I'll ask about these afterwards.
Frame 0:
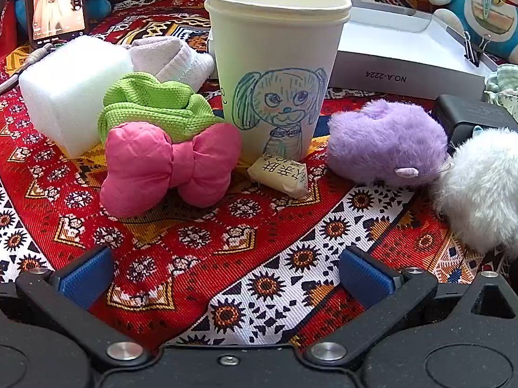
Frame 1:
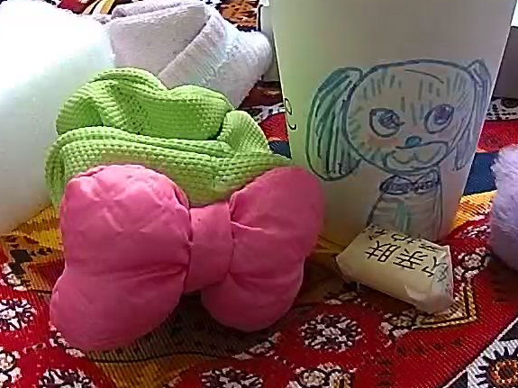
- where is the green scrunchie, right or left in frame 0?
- left
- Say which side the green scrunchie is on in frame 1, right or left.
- left
